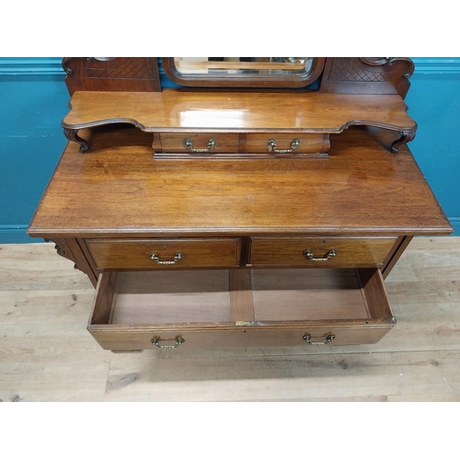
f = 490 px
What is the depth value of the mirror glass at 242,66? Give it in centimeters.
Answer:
152.7 cm.
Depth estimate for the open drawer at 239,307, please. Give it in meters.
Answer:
1.730 m.
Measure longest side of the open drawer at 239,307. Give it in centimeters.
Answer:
107.0 cm.
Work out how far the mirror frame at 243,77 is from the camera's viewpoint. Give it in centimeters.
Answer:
155.5 cm.
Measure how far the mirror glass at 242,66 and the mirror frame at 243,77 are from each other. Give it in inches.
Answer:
1.5 in.
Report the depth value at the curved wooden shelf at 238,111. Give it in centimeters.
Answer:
151.9 cm.
